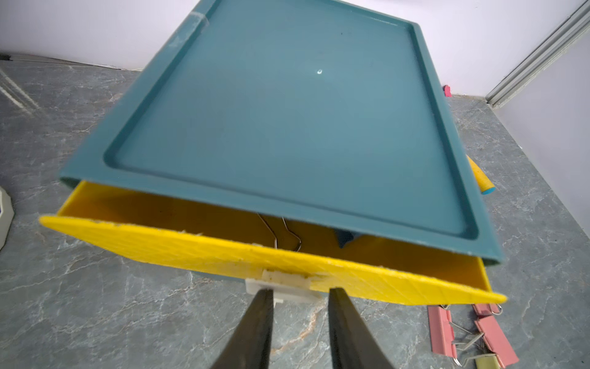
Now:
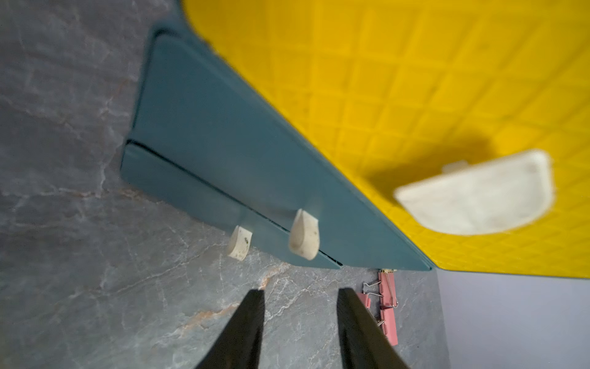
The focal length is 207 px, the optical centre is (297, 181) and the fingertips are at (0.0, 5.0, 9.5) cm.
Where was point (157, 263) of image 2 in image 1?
[230, 320]
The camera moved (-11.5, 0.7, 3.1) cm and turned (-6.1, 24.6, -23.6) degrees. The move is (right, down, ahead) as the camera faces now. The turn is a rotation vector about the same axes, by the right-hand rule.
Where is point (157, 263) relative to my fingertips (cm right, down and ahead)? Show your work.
In image 1: (230, 320)
Lens distortion: small
With the camera's turn undone = (230, 320) rotated by (6.1, -24.6, 23.6) degrees = (51, 263)
Shift in x = 51 - 157 = -106 px
Pixels from centre = 51 - 297 = -246 px
Depth = (focal length * move right - pixels from centre * move ahead) / shift = (207 * (-11.5) - (-246) * 3.1) / (-106) = (-2380.5 - (-762.6)) / (-106) = -1617.9 / (-106) = 15.3 cm
Right of the camera ~ -10.4 cm
Down from the camera ~ 5.6 cm
From the fingertips = (right, down, depth) - fingertips = (-10.4, 5.6, 15.3) - (0.0, 5.0, 9.5) = (-10.4, 0.6, 5.8) cm
Between the fingers? no
